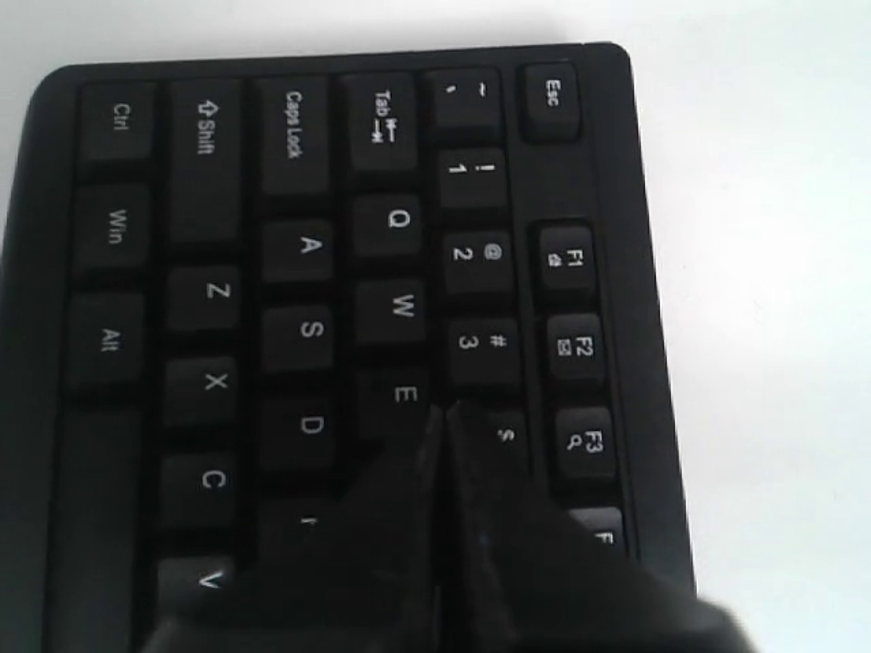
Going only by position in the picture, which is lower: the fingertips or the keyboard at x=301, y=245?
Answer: the fingertips
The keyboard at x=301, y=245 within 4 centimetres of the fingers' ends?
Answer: nope
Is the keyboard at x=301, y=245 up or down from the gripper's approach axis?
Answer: up
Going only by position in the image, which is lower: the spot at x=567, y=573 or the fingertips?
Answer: the spot at x=567, y=573
